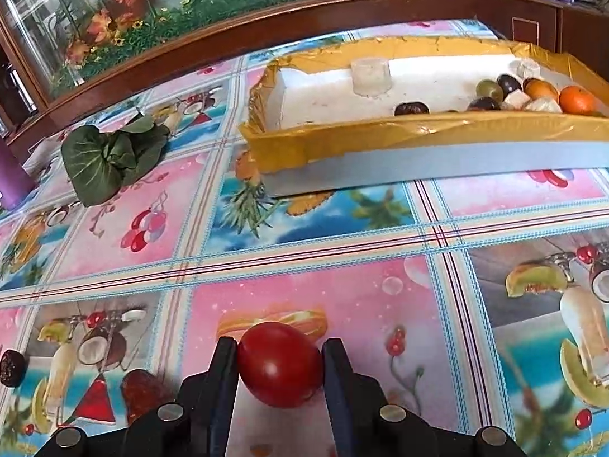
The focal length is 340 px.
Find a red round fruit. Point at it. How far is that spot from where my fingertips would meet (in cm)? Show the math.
Where the fingertips would meet: pixel (279, 351), depth ≈ 12.9 cm
Red round fruit: pixel (280, 364), depth ≈ 10.8 cm
Forward = object depth - fingertip depth = 10.8 - 12.9 = -2.1 cm
Right of the fingertips ≈ 0.0 cm
Down from the fingertips ≈ -0.2 cm
Straight-line distance = √(forward² + right² + down²) = √((-2.1)² + 0.0² + (-0.2)²) = 2.1 cm
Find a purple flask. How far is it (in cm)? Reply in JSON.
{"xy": [3, 173], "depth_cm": 36.6}
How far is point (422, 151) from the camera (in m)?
0.173
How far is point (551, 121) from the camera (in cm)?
13.9
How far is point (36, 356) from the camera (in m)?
0.191
